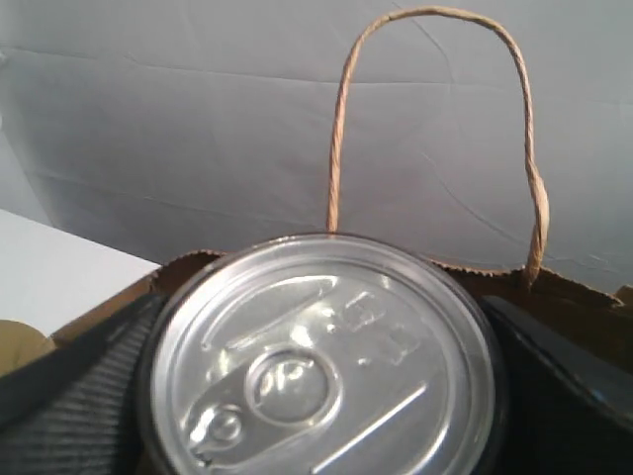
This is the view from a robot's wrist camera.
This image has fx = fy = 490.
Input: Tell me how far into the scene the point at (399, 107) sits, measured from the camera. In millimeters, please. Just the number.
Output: 589
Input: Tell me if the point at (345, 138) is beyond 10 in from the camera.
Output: yes
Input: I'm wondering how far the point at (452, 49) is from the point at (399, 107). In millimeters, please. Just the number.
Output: 88
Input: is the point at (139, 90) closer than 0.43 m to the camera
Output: no
